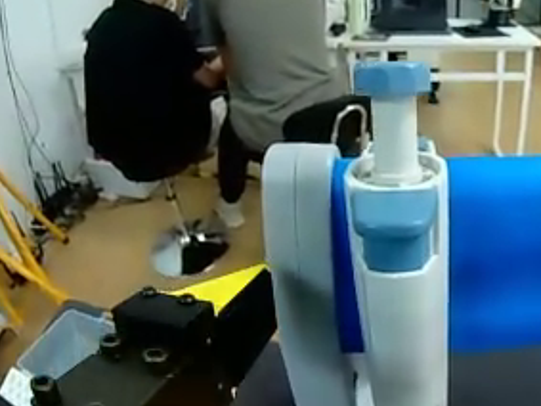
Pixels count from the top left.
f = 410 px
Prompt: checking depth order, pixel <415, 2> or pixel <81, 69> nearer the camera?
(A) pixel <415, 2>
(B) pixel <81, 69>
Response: (A) pixel <415, 2>

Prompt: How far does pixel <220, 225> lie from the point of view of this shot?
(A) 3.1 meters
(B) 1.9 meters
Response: (B) 1.9 meters

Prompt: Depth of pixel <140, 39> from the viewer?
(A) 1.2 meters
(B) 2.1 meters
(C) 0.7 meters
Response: (A) 1.2 meters

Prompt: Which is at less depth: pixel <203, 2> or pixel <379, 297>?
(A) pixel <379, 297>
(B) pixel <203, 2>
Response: (A) pixel <379, 297>

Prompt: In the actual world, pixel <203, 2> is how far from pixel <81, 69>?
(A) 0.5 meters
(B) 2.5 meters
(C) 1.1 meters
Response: (C) 1.1 meters

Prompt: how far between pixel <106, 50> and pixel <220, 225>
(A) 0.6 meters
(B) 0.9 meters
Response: (B) 0.9 meters

